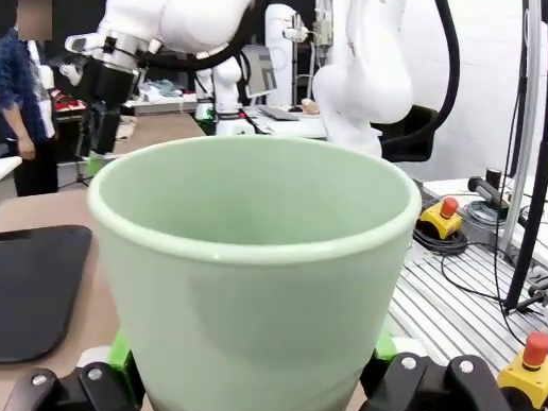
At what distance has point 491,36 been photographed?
2.190m

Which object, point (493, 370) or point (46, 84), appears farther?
point (46, 84)

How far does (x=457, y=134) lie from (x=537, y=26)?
235.7cm

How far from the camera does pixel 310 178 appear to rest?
0.129 m

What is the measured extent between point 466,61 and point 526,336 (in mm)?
2521

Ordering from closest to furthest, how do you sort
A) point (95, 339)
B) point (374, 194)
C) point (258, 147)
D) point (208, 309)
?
1. point (208, 309)
2. point (374, 194)
3. point (258, 147)
4. point (95, 339)

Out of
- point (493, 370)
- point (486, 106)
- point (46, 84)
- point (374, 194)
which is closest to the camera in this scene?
point (374, 194)

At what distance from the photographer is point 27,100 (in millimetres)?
1819

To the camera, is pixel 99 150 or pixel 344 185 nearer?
pixel 344 185

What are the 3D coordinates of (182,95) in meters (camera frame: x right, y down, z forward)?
(-0.914, -1.110, 3.675)

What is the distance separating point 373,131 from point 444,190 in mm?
443

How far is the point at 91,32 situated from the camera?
3.979m

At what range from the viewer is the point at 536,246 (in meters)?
0.731

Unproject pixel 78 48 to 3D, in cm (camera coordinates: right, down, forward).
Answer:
(-29.9, -24.3, 50.4)

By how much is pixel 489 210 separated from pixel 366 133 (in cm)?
42.4

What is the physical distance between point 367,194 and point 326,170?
0.018m

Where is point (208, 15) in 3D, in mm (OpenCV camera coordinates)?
(-85, -255, 468)

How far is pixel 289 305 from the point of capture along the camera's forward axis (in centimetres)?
6.7

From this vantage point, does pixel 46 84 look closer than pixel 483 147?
Yes

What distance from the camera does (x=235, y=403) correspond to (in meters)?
0.080

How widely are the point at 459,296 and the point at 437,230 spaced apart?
0.236 m

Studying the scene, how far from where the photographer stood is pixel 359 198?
11.7 cm

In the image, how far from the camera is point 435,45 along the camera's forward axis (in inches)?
109.28
